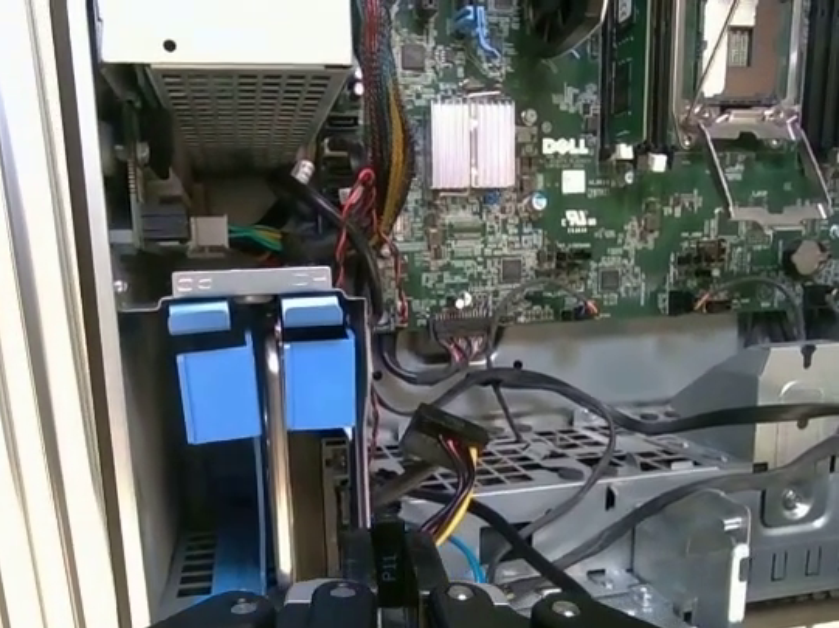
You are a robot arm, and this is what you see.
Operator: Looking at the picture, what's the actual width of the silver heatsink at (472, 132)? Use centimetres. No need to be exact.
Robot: 4 cm
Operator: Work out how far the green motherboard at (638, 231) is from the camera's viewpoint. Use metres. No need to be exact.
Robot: 0.34 m
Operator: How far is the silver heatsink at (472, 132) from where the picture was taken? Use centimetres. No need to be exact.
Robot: 31 cm
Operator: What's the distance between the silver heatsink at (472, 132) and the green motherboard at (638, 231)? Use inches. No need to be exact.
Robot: 4 in
